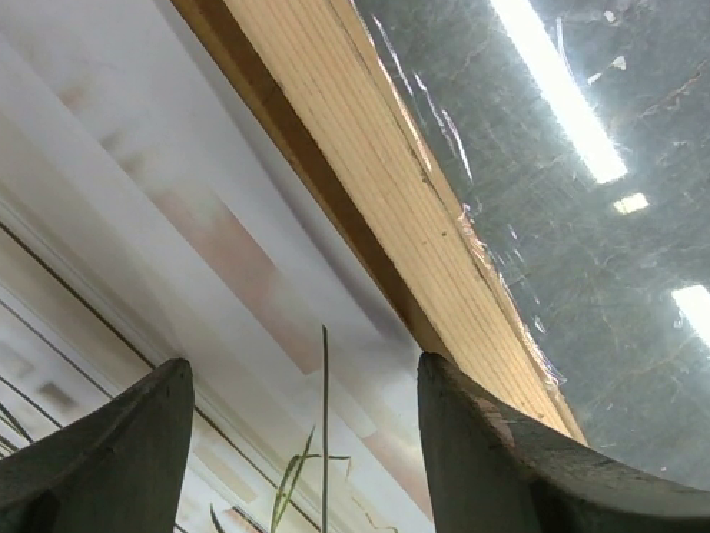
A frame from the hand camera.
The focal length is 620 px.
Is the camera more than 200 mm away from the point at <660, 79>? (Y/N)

N

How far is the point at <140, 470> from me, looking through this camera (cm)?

Estimated at 9.9 cm.

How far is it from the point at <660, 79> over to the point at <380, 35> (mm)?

Approximately 65 mm.

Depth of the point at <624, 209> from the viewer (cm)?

The camera is 15.5 cm from the point at <624, 209>.

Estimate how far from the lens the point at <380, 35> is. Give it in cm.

Looks like 12.4 cm.

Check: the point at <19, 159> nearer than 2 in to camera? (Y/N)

N

